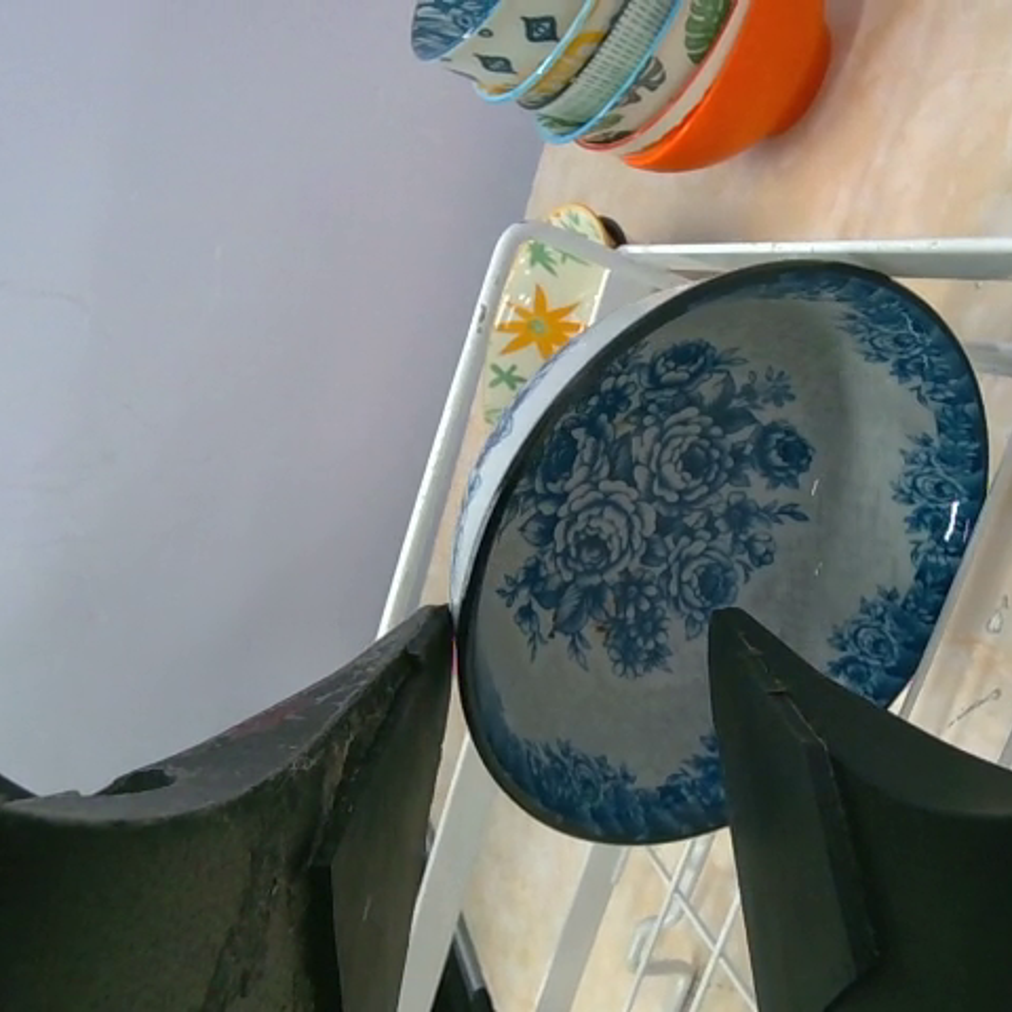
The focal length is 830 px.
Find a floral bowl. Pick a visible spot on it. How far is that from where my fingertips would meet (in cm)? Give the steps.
Where the fingertips would meet: pixel (581, 625), depth ≈ 14.9 cm
Floral bowl: pixel (764, 441), depth ≈ 17.3 cm
Forward = object depth − fingertip depth = 17.3 − 14.9 = 2.4 cm
Right of the fingertips ≈ 3.8 cm
Down from the fingertips ≈ -3.5 cm
Total distance = √(forward² + right² + down²) = √(2.4² + 3.8² + (-3.5)²) = 5.7 cm
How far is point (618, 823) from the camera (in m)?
0.17
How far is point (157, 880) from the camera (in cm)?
4.9
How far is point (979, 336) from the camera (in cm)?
24.0
